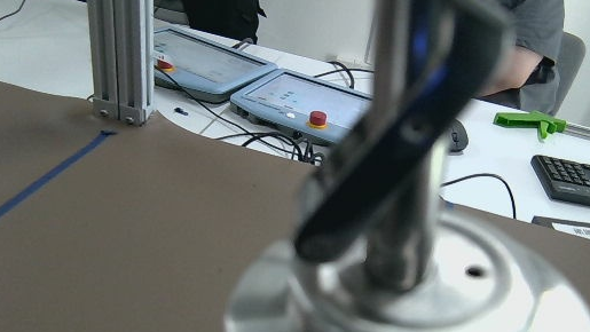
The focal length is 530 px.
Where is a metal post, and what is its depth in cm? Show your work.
Pixel: (118, 33)
Endpoints: (91, 40), (153, 39)
Size in the image = √((153 − 91)² + (40 − 39)²) = 62 px
Real size ≈ 6.6 cm
Depth = focal length × real size ÷ size in the image = 530 × 6.6 ÷ 62 = 56.4 cm
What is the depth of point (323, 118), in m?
0.88
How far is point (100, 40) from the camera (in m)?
0.58
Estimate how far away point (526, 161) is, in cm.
99.3
